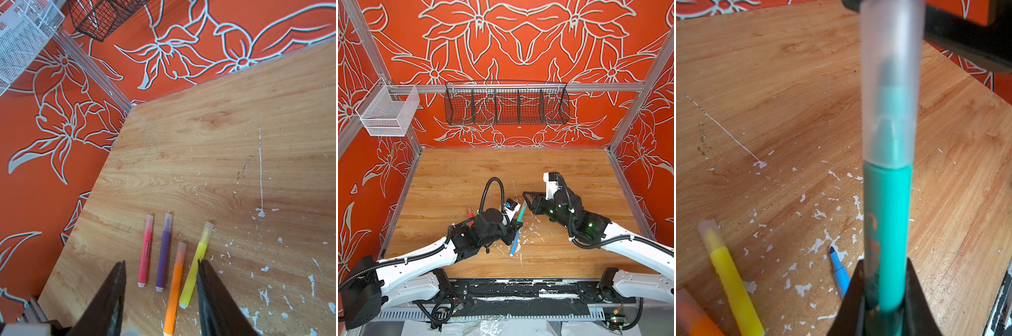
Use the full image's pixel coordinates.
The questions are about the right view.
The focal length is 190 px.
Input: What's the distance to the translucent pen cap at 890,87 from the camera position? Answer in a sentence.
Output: The image puts the translucent pen cap at 890,87 at a depth of 4.4 centimeters.
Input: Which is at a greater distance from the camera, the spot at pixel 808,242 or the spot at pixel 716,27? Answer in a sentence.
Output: Of the spot at pixel 808,242 and the spot at pixel 716,27, the more remote from the camera is the spot at pixel 716,27.
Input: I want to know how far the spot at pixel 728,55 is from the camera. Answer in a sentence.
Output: The range from the camera to the spot at pixel 728,55 is 39.7 centimeters.
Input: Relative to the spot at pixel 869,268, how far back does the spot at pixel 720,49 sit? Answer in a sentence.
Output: The range offset of the spot at pixel 720,49 beyond the spot at pixel 869,268 is 34.1 centimeters.
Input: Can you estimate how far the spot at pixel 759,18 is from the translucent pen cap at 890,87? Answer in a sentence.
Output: Measured point to point, the translucent pen cap at 890,87 and the spot at pixel 759,18 are 56.5 centimeters apart.
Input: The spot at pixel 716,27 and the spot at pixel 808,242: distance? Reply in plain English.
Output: Straight-line distance, the spot at pixel 716,27 to the spot at pixel 808,242: 45.7 centimeters.
